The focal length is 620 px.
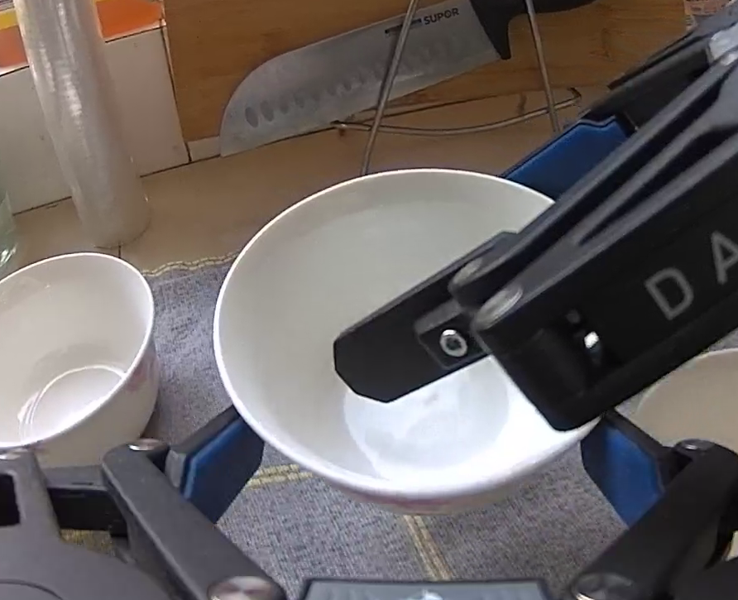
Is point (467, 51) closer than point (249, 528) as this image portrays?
No

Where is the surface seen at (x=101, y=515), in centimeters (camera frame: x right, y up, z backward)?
(-4.5, -3.6, -9.2)

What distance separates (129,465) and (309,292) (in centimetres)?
9.2

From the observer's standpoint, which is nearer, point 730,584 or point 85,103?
point 730,584

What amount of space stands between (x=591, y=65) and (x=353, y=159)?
173 mm

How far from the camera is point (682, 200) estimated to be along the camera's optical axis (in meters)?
0.058

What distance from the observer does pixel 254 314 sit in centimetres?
16.2

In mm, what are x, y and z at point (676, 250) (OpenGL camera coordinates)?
(33, 5, -60)

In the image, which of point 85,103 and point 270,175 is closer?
point 85,103

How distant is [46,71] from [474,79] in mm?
255

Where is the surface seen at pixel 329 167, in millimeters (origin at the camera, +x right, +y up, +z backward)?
(-27, 89, -410)

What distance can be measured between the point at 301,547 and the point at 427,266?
11.4 centimetres

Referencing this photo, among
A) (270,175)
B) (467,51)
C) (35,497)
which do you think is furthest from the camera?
(270,175)

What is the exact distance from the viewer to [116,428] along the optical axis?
221mm

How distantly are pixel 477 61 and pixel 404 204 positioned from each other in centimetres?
20.8

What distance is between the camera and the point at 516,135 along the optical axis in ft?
1.393

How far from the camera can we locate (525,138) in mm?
421

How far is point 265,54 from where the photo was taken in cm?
33.4

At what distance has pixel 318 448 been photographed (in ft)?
0.484

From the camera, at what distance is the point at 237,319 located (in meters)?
0.156

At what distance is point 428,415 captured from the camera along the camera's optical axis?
0.538 feet

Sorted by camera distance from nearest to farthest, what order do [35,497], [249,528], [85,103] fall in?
1. [35,497]
2. [249,528]
3. [85,103]

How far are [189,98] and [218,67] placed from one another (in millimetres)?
24
